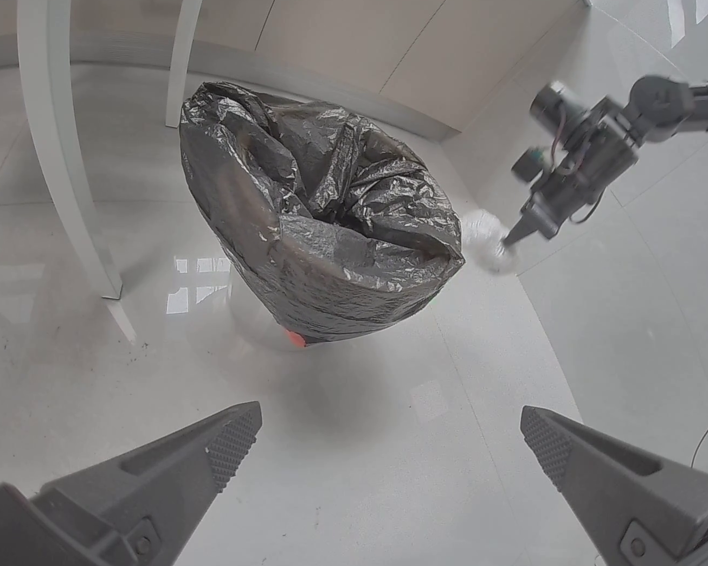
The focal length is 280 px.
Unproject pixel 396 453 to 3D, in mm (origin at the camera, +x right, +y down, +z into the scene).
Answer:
(59, 259, 384)

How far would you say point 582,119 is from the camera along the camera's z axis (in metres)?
0.21

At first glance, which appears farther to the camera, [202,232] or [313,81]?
[313,81]

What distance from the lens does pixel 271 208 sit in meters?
0.17

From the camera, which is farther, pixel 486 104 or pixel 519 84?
pixel 486 104

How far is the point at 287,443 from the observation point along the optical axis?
0.33 m

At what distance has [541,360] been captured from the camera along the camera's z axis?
2.211 ft

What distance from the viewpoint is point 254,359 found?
36.3 centimetres

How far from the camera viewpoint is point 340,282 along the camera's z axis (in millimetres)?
184

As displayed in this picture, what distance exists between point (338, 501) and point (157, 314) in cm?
33.5

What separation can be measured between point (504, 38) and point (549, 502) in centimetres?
126.2

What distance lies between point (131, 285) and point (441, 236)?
0.39 metres

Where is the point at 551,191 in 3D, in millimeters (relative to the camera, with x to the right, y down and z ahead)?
(218, -101, 256)

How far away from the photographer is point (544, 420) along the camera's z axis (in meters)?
0.07

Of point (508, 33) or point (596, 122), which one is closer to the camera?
point (596, 122)

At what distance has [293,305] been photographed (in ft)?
0.67

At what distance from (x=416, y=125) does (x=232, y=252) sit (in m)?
0.98

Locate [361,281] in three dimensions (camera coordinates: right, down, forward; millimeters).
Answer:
(5, -1, 188)

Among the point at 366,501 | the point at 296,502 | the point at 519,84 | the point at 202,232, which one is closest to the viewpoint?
the point at 296,502

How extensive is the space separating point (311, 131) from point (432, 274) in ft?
0.62

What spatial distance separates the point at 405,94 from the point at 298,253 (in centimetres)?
84.0

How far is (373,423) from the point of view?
393 millimetres

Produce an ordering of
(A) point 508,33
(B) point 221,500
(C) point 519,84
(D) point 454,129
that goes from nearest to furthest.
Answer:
(B) point 221,500, (A) point 508,33, (C) point 519,84, (D) point 454,129
